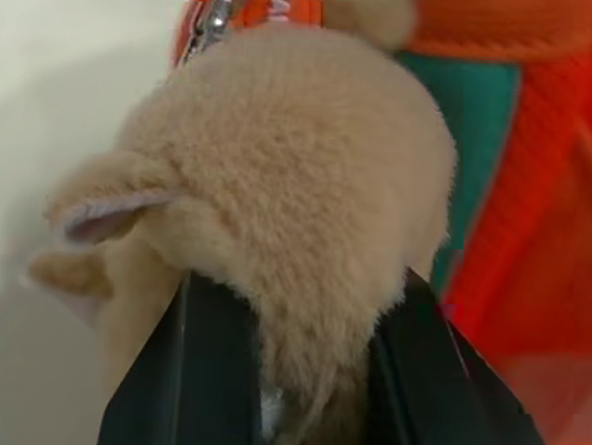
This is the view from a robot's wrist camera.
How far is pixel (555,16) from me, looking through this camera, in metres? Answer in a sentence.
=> Its depth is about 0.112 m.
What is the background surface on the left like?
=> Plain and off-white
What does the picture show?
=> A tan plush toy is between two black gripper fingers, with orange-red and teal material beside it and a pale surface on the left.
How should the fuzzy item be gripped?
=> Gently, since it's soft and squashable
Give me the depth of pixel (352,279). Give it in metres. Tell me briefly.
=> Close to 0.071 m.
